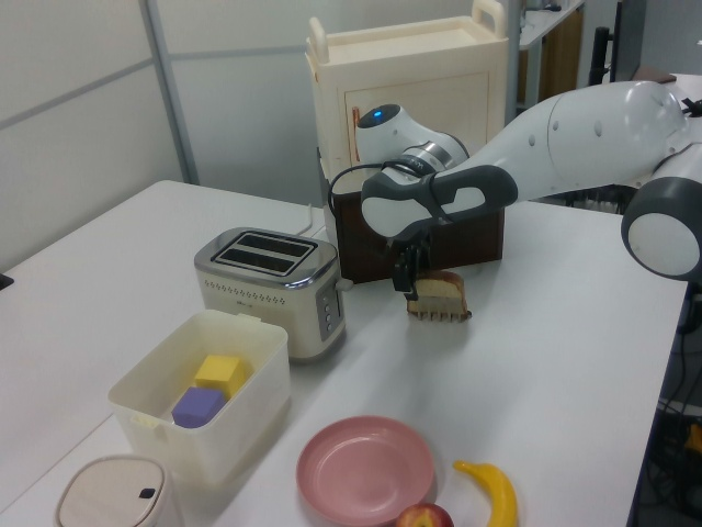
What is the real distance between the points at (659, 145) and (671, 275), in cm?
12.9
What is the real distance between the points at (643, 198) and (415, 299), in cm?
57.5
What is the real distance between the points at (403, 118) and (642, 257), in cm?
43.1
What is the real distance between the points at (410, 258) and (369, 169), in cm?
18.8
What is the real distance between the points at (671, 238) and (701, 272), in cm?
4.7
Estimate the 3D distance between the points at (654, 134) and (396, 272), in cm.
52.1
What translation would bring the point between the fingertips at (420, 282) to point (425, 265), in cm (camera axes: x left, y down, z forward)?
-1.1, -3.1, 2.4
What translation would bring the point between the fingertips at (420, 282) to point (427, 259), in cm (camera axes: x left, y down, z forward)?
-1.3, -4.1, 1.2
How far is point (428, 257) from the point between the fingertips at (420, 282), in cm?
4.8
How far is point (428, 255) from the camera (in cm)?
120.6
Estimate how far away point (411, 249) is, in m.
1.119
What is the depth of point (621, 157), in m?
0.669
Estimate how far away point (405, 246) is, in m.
1.099
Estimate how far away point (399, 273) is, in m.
1.101
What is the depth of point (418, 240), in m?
1.096
